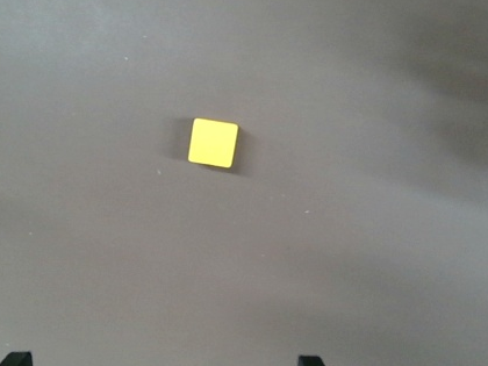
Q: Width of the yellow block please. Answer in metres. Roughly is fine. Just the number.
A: 0.05
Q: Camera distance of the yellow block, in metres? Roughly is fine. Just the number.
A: 0.51
